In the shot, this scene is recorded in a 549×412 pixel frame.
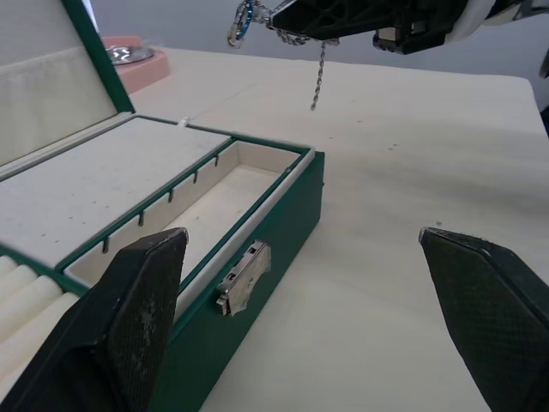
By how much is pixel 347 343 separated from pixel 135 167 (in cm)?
16.1

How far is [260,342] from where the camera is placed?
173mm

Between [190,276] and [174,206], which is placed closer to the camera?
[190,276]

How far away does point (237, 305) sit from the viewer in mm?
141

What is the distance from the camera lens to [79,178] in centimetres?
20.2

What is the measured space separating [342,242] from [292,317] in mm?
70

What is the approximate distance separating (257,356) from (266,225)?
6.5 cm

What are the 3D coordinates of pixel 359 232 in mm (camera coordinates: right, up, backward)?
(61, -19, -240)

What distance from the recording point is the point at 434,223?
24.4 cm

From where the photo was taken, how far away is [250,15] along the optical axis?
170mm

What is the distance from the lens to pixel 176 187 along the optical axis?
19.5cm

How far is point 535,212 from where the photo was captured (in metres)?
0.250

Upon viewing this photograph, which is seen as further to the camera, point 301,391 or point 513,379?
point 301,391

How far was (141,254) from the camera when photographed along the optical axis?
7.3cm

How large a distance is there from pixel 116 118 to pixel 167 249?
23.7 centimetres

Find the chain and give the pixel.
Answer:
(318, 73)

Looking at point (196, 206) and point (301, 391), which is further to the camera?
point (196, 206)

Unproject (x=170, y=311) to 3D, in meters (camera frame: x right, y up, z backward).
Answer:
(-0.026, -0.027, -0.085)
